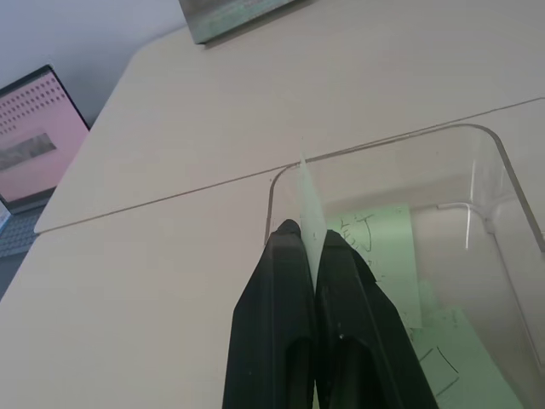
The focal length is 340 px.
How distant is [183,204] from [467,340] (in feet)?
0.752

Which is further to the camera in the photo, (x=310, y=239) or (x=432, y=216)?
(x=432, y=216)

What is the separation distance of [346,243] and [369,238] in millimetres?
130

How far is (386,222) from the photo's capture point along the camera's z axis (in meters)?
0.202

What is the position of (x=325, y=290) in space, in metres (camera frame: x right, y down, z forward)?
(0.010, 0.016, 0.064)

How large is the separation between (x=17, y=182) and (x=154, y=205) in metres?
0.800

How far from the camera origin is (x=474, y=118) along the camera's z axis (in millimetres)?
227

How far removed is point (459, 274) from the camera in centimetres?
17.2

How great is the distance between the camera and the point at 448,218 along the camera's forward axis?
0.635 ft

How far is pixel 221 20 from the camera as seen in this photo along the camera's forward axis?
0.473 m

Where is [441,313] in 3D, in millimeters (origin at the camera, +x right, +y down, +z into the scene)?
(82, 52, 162)

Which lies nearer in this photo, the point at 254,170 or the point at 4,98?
the point at 254,170

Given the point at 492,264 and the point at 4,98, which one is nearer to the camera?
the point at 492,264

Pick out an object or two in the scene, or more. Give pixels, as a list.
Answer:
- pale green note (308, 200)

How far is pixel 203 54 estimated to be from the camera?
0.499 meters

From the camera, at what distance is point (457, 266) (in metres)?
0.175

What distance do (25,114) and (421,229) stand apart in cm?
90.4

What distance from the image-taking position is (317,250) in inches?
2.91
